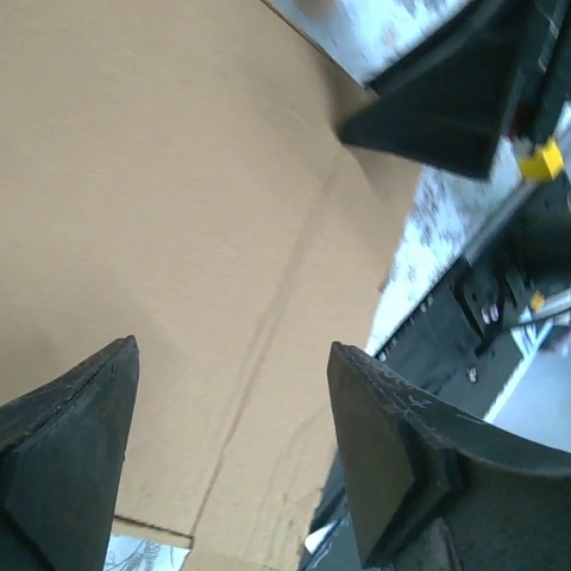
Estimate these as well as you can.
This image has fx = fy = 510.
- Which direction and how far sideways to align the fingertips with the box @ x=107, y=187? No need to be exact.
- Left 0.06 metres
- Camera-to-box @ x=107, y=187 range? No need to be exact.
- 0.22 metres
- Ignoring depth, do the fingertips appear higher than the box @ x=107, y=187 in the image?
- No
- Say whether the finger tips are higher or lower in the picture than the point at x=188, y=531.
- Higher
